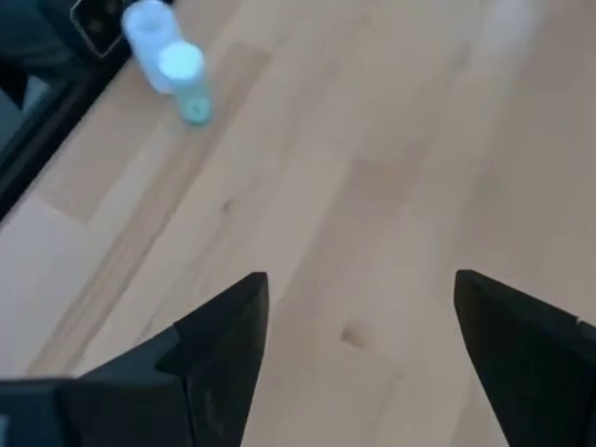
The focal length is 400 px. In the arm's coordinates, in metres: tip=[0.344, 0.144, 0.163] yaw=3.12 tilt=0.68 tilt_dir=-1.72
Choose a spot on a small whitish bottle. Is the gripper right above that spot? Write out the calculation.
Small whitish bottle: pixel (180, 57)
Spot straight below the gripper: (321, 326)
Gap right in the image ≈ -0.093 m
Gap up in the image ≈ 0.153 m
Image right, in the arm's axes = (cos(yaw), sin(yaw)) = (cos(3.12), sin(3.12)) = (-1.000, 0.022)
Image up, in the arm's axes = (-sin(yaw), cos(yaw)) = (-0.022, -1.000)
Move = gap right × image right + gap up × image up = -0.093 × (-1.000, 0.022) + 0.153 × (-0.022, -1.000) = (0.090, -0.155) m
Target = tip + move = (0.344, 0.144) + (0.090, -0.155) = (0.434, -0.011) m
Length of the move = √(0.090² + (-0.155)²) = 0.179 m
Lined up (within 0.02 m)? 0.179 ≥ 0.02, so no
